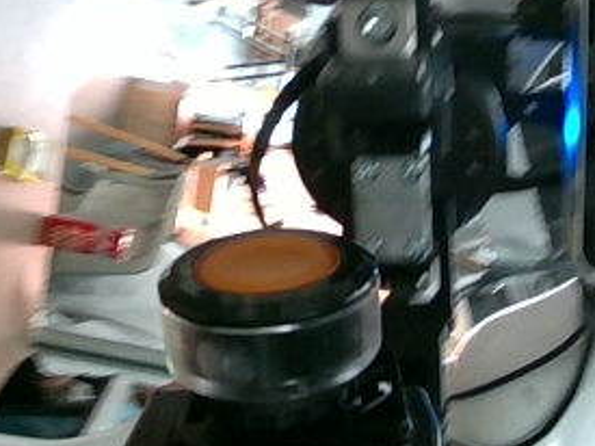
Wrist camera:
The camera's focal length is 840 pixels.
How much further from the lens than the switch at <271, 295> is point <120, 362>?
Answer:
1525 mm
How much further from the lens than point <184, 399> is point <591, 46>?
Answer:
134 mm
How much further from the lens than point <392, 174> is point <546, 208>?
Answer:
66 mm
